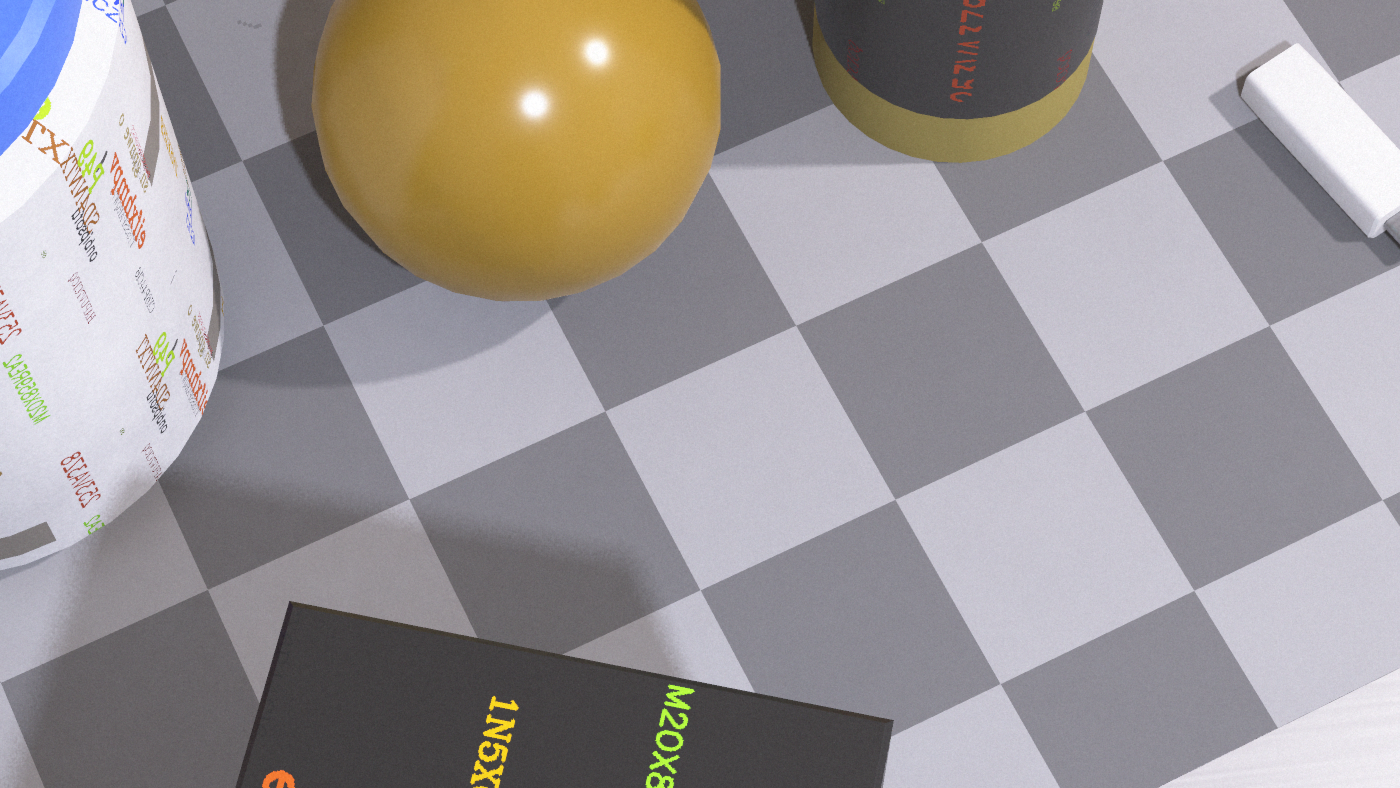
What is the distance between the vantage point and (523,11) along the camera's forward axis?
44.9 cm

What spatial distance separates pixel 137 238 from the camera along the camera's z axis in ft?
1.42

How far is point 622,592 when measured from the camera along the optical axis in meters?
0.48

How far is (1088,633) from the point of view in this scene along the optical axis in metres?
0.48

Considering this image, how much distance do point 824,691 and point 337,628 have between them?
163 millimetres

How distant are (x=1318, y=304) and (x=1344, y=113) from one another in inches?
1.35

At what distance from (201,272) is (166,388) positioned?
20 mm

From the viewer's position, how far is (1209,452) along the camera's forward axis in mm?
489

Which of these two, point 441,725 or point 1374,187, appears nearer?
point 441,725

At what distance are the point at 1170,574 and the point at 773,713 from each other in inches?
6.97

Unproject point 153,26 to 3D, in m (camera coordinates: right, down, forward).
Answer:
(-0.098, -0.066, 0.526)

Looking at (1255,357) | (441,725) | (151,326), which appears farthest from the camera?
(1255,357)

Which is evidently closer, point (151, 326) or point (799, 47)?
point (151, 326)

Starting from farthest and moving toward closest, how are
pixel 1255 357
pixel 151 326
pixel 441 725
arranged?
pixel 1255 357, pixel 151 326, pixel 441 725

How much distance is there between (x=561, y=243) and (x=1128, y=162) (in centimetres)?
11.1

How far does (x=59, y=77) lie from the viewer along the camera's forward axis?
397 mm

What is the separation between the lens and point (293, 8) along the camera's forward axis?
1.731ft

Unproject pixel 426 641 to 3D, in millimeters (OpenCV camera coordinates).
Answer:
(-30, 27, 321)

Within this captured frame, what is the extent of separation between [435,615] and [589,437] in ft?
0.13

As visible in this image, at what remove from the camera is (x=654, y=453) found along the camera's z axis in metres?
0.49

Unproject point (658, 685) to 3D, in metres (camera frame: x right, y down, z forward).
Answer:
(-0.004, 0.032, 0.318)

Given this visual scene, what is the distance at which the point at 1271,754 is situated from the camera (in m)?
0.47
